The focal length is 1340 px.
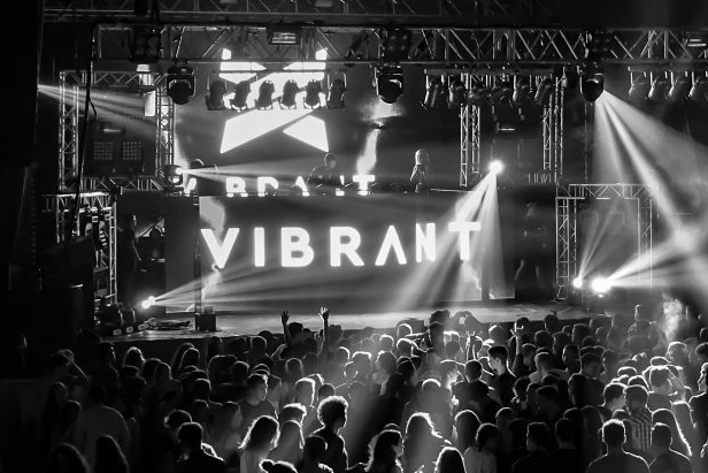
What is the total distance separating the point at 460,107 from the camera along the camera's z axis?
23.1 metres

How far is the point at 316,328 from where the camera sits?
19547mm

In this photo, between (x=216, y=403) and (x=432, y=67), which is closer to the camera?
(x=216, y=403)

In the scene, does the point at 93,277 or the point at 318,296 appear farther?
the point at 318,296

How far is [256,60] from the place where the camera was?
1691 centimetres

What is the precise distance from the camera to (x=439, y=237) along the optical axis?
22254 mm

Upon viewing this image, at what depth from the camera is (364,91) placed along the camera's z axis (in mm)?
23275

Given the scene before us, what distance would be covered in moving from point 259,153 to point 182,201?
3272 millimetres

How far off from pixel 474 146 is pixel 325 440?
16265 millimetres

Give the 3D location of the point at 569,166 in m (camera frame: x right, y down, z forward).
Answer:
(3.76, -1.22, 23.32)

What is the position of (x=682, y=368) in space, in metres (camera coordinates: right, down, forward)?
(2.70, 1.09, 10.97)

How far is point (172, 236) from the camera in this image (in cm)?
2035

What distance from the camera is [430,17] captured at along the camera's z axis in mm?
17800

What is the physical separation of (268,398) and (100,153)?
34.3ft

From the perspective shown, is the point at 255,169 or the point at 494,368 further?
the point at 255,169

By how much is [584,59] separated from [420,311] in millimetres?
5833

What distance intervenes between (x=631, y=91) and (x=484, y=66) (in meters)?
2.56

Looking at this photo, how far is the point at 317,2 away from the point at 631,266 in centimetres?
672

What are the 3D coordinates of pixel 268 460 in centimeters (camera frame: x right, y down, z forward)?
(-42, 110, 658)

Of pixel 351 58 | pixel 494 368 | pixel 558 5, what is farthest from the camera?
pixel 558 5

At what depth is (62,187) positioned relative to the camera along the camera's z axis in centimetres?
1844

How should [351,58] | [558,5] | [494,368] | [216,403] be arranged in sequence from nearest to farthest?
[216,403] → [494,368] → [351,58] → [558,5]

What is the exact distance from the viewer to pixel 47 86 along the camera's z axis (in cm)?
1772
